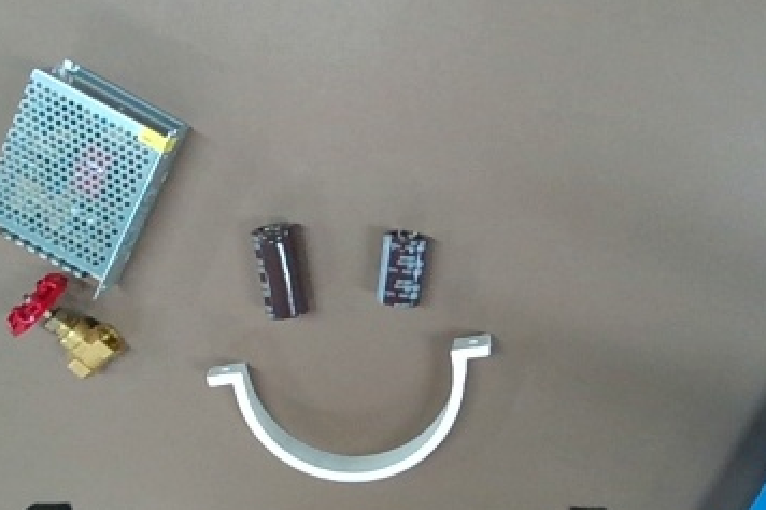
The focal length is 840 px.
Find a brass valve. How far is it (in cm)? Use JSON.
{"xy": [91, 341], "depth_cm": 59.1}
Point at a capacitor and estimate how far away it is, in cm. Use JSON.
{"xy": [276, 244], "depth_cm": 56.1}
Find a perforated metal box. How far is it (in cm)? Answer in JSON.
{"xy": [87, 158], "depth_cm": 54.8}
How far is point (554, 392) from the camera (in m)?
0.58
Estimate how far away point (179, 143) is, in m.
0.57
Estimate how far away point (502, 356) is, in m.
0.58
